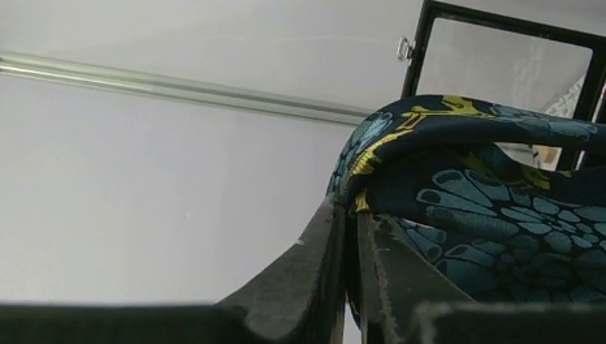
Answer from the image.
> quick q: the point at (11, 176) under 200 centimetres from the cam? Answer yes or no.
yes
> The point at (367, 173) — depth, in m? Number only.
0.15
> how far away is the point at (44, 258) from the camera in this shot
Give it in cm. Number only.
89
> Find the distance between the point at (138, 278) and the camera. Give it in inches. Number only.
35
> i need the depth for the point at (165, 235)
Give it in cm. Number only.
92
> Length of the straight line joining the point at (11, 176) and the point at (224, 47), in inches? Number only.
15
